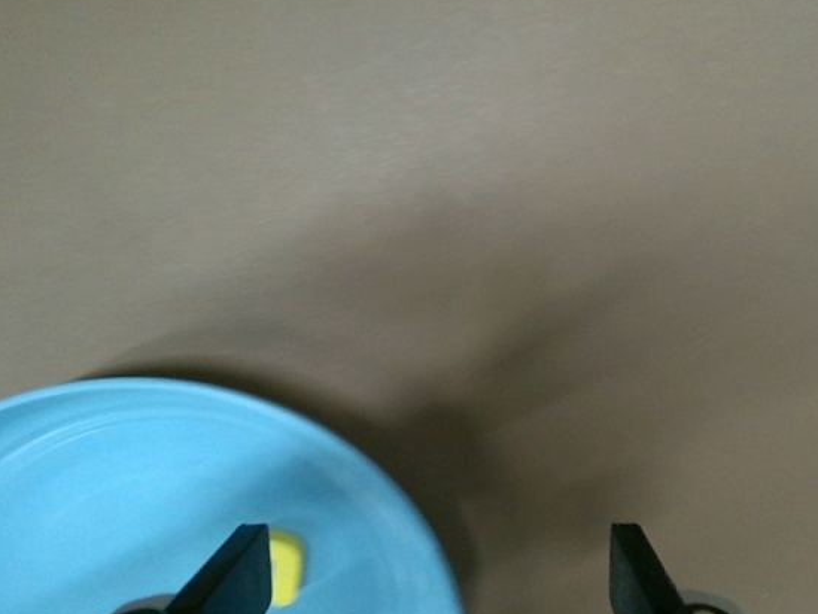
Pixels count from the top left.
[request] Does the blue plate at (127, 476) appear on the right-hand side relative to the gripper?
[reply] No.
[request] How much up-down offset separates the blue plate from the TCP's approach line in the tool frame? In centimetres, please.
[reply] up: 0.8
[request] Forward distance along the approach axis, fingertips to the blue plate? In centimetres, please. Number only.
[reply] 2.6
